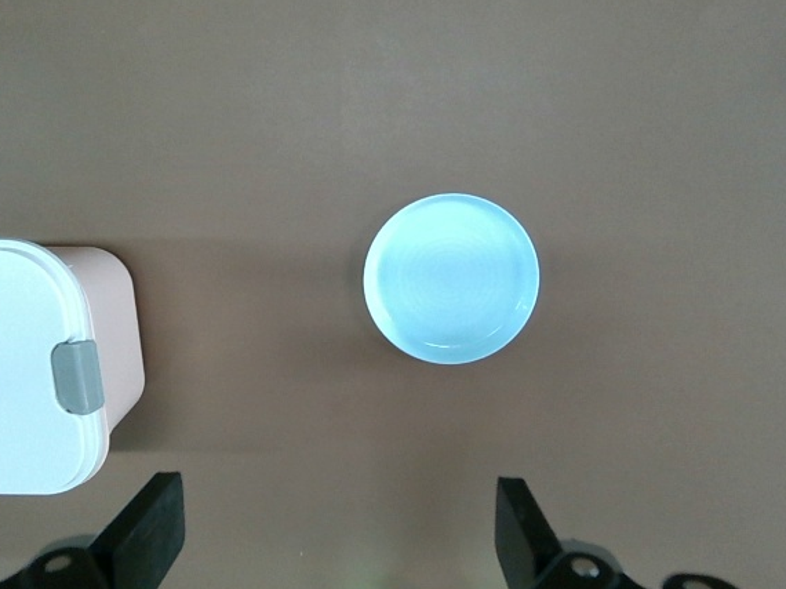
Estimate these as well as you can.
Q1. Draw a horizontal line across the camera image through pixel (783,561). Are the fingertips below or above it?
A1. In the camera image, the fingertips are above pixel (783,561).

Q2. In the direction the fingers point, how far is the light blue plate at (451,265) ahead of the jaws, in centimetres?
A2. I'd say 41.1 centimetres.

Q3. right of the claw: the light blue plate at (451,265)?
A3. yes

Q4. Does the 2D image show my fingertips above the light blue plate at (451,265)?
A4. No.

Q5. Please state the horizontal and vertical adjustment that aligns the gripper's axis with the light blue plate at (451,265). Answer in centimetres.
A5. It's 9.1 centimetres right and 4.3 centimetres up in the gripper's frame.

